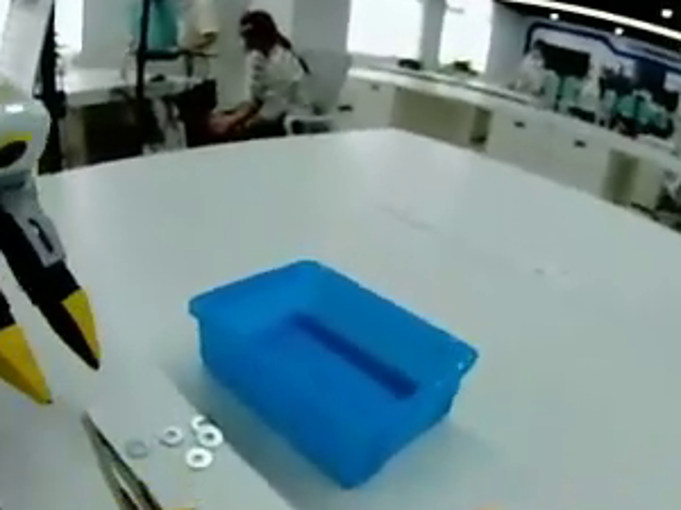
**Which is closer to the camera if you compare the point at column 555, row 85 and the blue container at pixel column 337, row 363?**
The blue container at pixel column 337, row 363

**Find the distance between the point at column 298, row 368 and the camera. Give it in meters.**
0.342m

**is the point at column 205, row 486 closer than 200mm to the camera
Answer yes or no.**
No

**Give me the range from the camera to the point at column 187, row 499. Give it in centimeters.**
22.8cm

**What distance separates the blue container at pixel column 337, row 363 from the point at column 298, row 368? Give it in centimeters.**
3.0cm

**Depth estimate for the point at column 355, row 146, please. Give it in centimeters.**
105.3cm

